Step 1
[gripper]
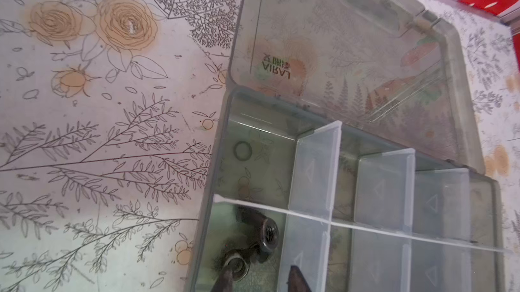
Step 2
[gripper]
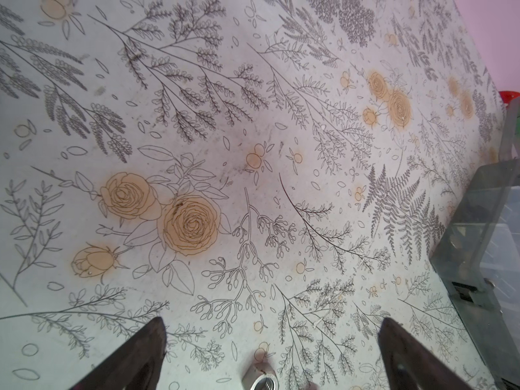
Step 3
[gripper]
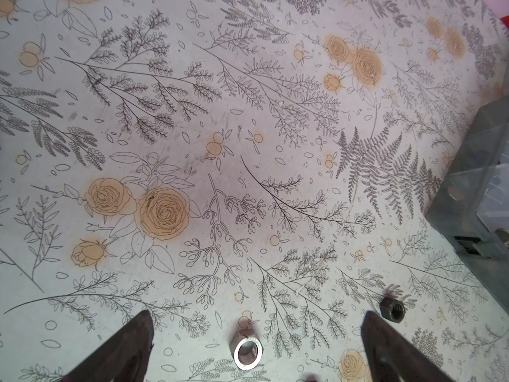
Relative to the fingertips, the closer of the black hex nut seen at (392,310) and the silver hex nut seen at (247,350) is the silver hex nut.
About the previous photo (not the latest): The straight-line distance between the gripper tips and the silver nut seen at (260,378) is 9.2 cm.
